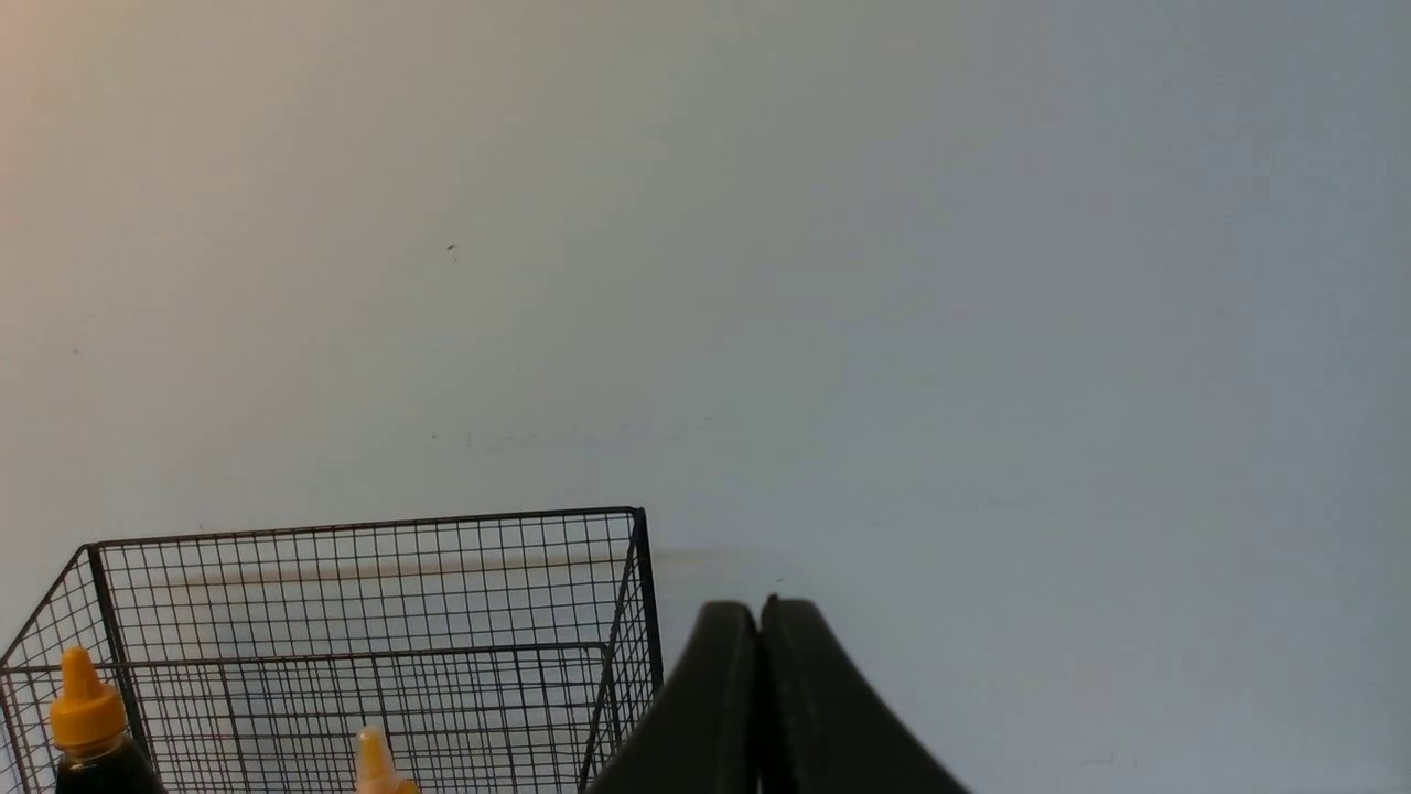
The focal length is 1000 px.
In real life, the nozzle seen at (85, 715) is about 5 cm long.
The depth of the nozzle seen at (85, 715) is 50 cm.
